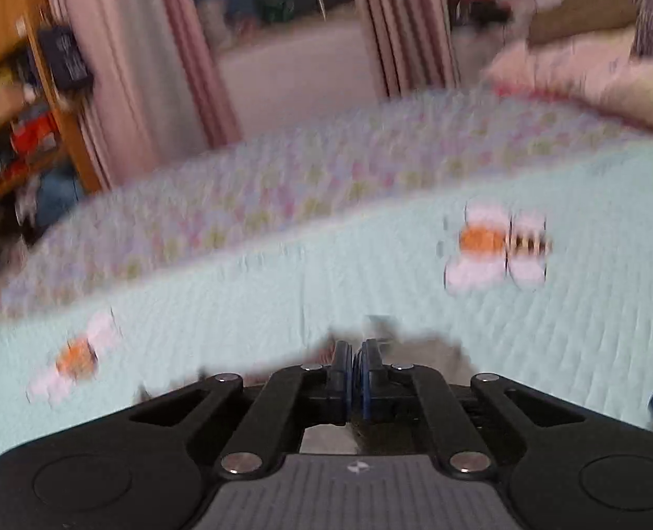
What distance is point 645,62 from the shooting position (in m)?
0.517

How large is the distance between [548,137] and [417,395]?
75.2 centimetres

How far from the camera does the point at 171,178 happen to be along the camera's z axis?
3.770 ft

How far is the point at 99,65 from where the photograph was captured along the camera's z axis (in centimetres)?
157.5

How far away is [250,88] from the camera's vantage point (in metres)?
1.891

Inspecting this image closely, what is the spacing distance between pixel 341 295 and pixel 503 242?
0.199m

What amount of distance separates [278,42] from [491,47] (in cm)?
109.3

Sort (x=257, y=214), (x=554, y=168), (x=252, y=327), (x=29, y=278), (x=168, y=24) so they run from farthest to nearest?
(x=168, y=24), (x=29, y=278), (x=257, y=214), (x=554, y=168), (x=252, y=327)

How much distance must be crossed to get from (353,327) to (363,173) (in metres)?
0.406

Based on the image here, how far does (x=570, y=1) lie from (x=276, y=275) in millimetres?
1150

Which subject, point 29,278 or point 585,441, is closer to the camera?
point 585,441

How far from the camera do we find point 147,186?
3.795ft

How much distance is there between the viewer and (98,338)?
489mm

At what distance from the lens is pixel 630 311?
0.276 metres

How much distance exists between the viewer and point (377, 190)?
635mm

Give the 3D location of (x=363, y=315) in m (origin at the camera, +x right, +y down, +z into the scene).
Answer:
(0.037, 0.051, 0.389)

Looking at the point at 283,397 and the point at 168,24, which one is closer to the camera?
the point at 283,397

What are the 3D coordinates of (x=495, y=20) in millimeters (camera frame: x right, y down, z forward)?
(820, -1227, 1536)

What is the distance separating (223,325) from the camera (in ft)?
1.441

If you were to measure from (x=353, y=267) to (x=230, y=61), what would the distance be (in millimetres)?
1806

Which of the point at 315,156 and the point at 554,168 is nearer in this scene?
the point at 554,168

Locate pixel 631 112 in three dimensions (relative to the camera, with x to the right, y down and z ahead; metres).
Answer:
(0.638, -0.323, 0.593)

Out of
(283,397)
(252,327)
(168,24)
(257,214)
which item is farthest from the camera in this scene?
(168,24)
